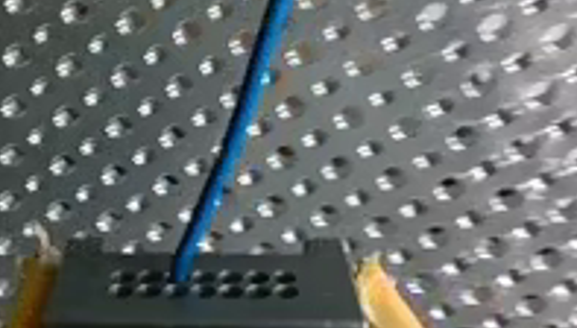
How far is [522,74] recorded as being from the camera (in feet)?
1.008

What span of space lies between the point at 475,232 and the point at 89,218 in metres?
0.144

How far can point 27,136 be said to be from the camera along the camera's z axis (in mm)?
321

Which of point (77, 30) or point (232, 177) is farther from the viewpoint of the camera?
point (232, 177)

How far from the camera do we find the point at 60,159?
32.7 centimetres

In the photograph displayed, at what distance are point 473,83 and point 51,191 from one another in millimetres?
159

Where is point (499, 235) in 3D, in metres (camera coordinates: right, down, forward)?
(0.076, 0.026, 0.331)

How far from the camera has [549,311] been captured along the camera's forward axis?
34.3cm

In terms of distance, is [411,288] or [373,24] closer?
[373,24]

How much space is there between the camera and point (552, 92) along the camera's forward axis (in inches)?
12.23

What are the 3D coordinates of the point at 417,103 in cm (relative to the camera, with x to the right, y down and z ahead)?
(4.4, -2.1, 31.2)

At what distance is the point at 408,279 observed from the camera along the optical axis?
13.41 inches

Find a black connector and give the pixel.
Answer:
(203, 308)

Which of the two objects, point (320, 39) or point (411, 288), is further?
point (411, 288)

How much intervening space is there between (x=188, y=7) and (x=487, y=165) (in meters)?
0.120

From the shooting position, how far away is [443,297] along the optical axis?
0.342 meters

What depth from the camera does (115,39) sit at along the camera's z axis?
1.003 feet

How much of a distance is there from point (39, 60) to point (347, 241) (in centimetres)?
13.3
